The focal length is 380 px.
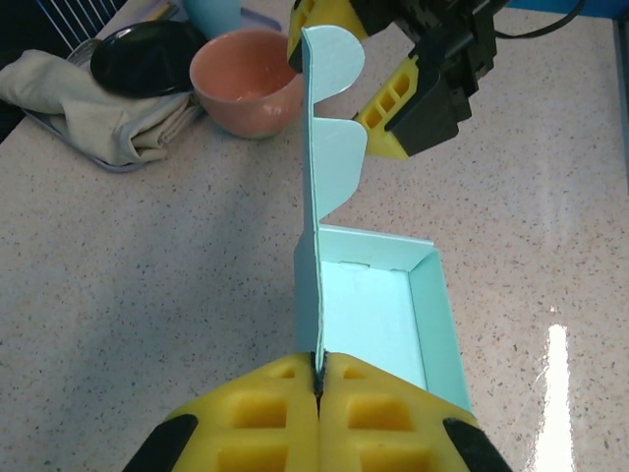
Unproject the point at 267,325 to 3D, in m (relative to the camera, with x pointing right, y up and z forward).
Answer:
(-0.041, -0.080, 0.337)

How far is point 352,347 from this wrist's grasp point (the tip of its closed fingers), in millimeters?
180

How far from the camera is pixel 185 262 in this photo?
1.221 ft

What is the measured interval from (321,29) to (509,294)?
28.6 centimetres

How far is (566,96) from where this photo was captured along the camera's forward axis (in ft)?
1.456

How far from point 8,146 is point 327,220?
406mm

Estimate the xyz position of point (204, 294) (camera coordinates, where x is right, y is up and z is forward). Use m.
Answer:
(-0.102, -0.055, 0.355)

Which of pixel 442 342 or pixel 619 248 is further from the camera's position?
pixel 619 248

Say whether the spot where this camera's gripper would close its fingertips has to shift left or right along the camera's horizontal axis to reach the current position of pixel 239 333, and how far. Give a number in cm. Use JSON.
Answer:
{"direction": "left", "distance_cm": 6.7}

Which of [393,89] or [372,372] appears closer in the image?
[372,372]

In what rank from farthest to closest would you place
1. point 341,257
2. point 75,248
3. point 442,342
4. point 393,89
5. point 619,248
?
1. point 75,248
2. point 619,248
3. point 341,257
4. point 442,342
5. point 393,89

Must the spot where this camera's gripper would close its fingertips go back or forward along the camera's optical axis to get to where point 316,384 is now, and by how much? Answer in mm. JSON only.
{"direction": "back", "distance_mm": 19}

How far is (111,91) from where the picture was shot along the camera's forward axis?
467 mm

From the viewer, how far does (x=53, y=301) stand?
0.360 meters

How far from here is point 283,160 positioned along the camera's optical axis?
424mm

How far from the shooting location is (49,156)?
0.449 metres

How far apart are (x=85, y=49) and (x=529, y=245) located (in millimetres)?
589

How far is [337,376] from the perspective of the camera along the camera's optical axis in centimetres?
7.8

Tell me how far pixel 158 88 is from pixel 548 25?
0.517 m

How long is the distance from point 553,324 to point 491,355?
6.2 cm

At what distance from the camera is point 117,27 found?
1.854 feet

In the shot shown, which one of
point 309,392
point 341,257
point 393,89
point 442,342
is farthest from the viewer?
point 341,257

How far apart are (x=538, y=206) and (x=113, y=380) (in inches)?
16.71

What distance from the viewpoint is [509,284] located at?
0.340 m

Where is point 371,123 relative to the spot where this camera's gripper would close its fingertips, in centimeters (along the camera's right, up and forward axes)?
(3.1, 9.8, 12.6)

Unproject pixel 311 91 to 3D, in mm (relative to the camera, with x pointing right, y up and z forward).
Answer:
(-1, 48, 127)
